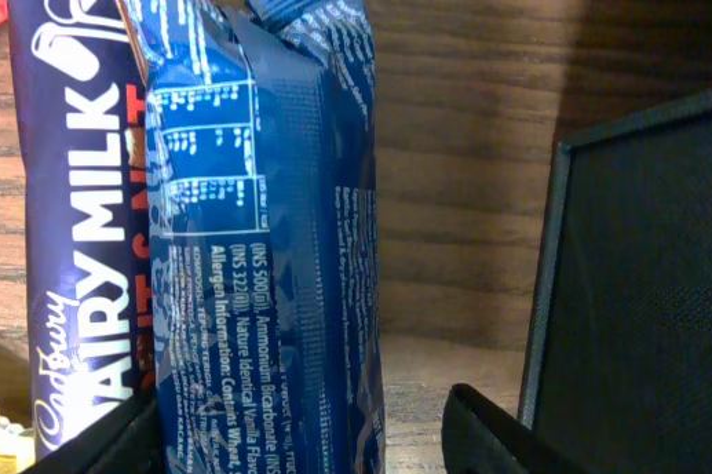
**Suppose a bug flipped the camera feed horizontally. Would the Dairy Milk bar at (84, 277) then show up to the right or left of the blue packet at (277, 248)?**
right

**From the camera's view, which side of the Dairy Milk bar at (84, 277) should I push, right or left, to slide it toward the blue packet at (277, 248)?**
left

